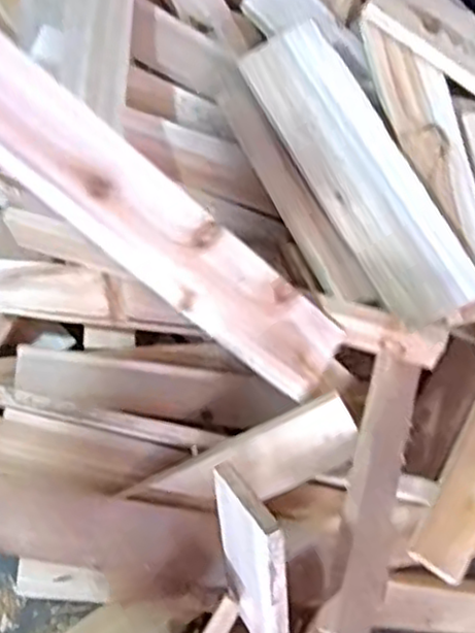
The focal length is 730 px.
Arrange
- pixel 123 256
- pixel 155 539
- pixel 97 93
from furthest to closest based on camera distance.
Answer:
pixel 97 93, pixel 155 539, pixel 123 256

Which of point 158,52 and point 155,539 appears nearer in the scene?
point 155,539

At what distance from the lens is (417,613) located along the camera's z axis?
2.118 ft

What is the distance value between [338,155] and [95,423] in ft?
1.042

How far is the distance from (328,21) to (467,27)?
12.3 cm

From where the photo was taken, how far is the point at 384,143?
67.6 centimetres

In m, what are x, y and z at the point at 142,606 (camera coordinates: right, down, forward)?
(-0.084, 0.259, 0.616)

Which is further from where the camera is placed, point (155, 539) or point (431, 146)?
point (431, 146)

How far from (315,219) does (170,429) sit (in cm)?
22.4

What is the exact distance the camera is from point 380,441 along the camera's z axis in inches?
24.01

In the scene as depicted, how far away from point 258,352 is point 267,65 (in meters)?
0.273

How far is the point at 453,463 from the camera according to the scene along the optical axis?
63.8cm

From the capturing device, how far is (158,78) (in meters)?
0.717

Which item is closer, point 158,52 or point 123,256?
point 123,256

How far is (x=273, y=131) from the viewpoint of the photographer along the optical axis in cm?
68.0

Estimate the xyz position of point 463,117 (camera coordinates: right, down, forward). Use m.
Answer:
(0.197, -0.174, 0.700)

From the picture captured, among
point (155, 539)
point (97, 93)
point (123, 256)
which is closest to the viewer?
point (123, 256)

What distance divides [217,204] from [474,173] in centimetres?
22.8

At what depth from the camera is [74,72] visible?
67.4 cm

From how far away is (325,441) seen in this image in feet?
1.984

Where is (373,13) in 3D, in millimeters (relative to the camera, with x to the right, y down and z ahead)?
(116, -263, 693)

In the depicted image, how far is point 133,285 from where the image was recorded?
67.7 centimetres

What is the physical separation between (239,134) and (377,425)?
0.956 ft
